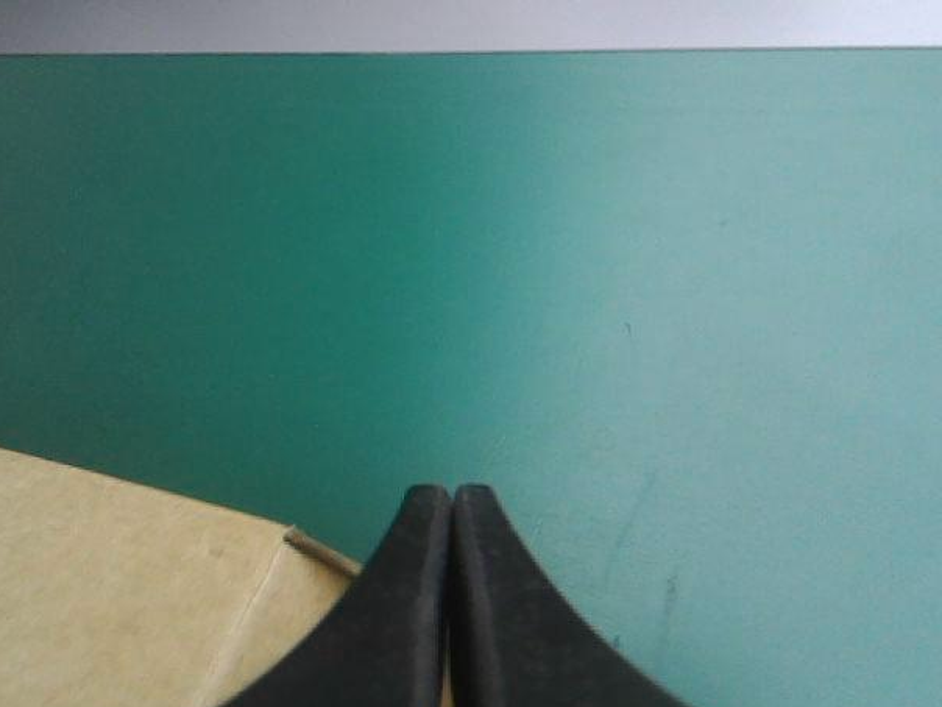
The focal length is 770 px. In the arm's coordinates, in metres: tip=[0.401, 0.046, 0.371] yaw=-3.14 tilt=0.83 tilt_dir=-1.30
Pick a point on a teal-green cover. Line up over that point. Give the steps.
Teal-green cover: at (566, 234)
Where the gripper would land: (600, 650)
Error right in the image ≈ -0.005 m
Error up in the image ≈ 0.243 m
Image right, in the arm's axes = (cos(yaw), sin(yaw)) = (cos(-3.14), sin(-3.14)) = (-1.000, -0.002)
Image up, in the arm's axes = (-sin(yaw), cos(yaw)) = (0.002, -1.000)
Move = error right × image right + error up × image up = -0.005 × (-1.000, -0.002) + 0.243 × (0.002, -1.000) = (0.005, -0.243) m
Goal = tip + move = (0.401, 0.046) + (0.005, -0.243) = (0.406, -0.197) m
Distance to move = √(0.005² + (-0.243)²) = 0.243 m
Lined up to begin with (within 0.02 m)? 0.243 ≥ 0.02, so no
